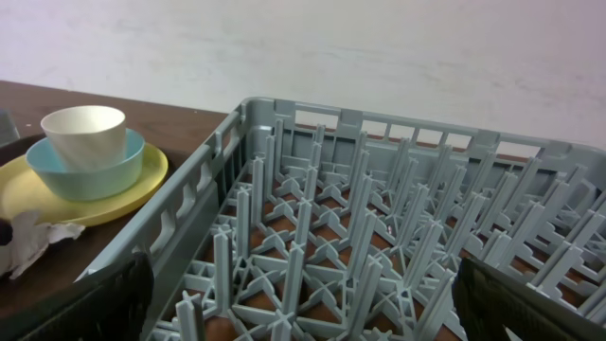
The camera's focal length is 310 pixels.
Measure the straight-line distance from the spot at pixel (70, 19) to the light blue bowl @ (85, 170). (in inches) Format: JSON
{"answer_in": 17.0}
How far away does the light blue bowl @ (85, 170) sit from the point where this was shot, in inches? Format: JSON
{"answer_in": 13.1}
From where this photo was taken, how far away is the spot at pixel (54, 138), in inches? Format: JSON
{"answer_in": 12.2}
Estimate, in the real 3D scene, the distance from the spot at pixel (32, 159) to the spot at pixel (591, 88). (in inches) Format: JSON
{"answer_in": 32.3}
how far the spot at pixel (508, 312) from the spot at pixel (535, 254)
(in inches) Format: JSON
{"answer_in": 14.8}
